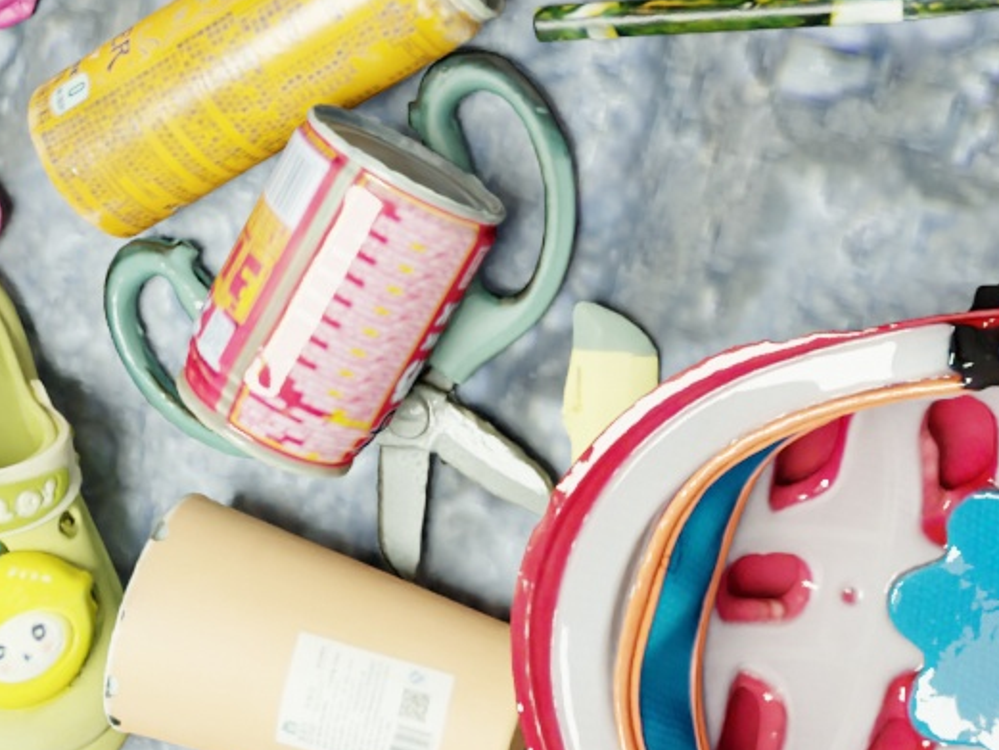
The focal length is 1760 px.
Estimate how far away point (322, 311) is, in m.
0.48
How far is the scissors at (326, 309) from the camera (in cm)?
56.0
